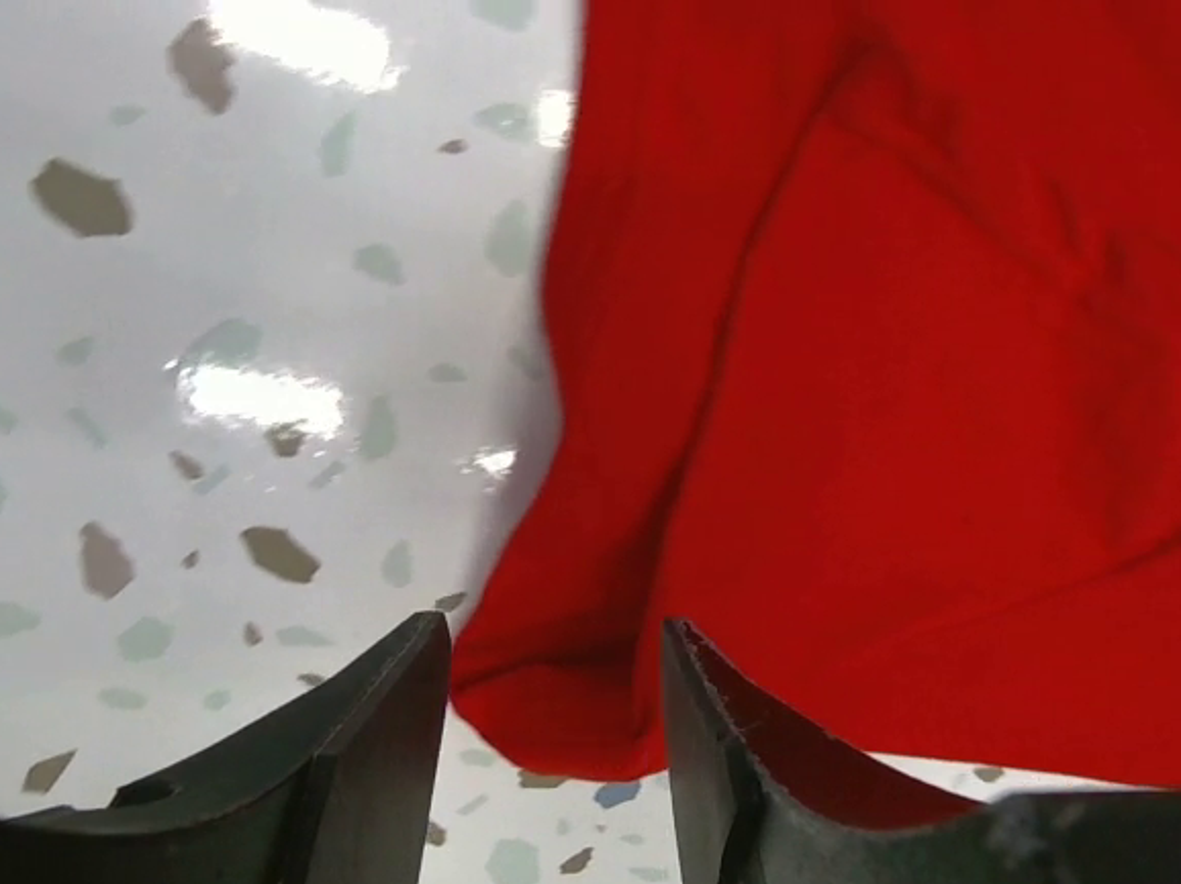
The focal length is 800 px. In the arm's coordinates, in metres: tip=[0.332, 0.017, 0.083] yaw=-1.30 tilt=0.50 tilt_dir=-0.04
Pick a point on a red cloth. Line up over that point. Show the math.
Red cloth: at (893, 260)
Spot straight below the gripper: (517, 492)
Error right in the picture ≈ 0.099 m
Error up in the picture ≈ 0.061 m
Picture right, in the arm's axes = (cos(yaw), sin(yaw)) = (cos(-1.30), sin(-1.30)) = (0.267, -0.964)
Picture up, in the arm's axes = (-sin(yaw), cos(yaw)) = (0.964, 0.267)
Move = error right * picture right + error up * picture up = 0.099 * (0.267, -0.964) + 0.061 * (0.964, 0.267) = (0.085, -0.079) m
New position = tip + move = (0.332, 0.017) + (0.085, -0.079) = (0.417, -0.062) m
Distance to move = sqrt(0.085^2 + (-0.079)^2) = 0.116 m
Lined up before moving (within 0.02 m)? 0.116 >= 0.02, so no
